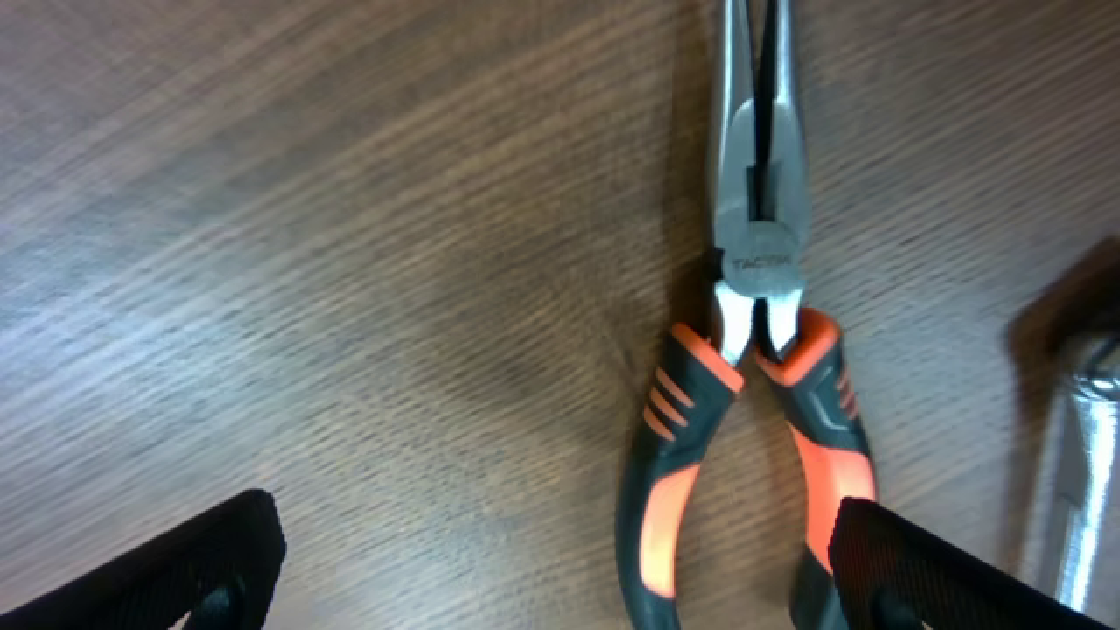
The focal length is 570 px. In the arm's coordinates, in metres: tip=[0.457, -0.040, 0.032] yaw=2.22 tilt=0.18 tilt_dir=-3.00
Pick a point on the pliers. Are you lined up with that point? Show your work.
Pliers: pixel (756, 146)
Where the gripper would land: (539, 408)
Error right in the image ≈ 0.043 m
Error up in the image ≈ 0.060 m
Image right, in the arm's axes = (cos(yaw), sin(yaw)) = (cos(2.22), sin(2.22)) = (-0.605, 0.797)
Image up, in the arm's axes = (-sin(yaw), cos(yaw)) = (-0.797, -0.605)
Move = error right × image right + error up × image up = 0.043 × (-0.605, 0.797) + 0.060 × (-0.797, -0.605) = (-0.074, -0.002) m
New position = tip + move = (0.457, -0.040) + (-0.074, -0.002) = (0.383, -0.042) m
Length of the move = √((-0.074)² + (-0.002)²) = 0.074 m
Lined up (within 0.02 m)? 0.074 ≥ 0.02, so no
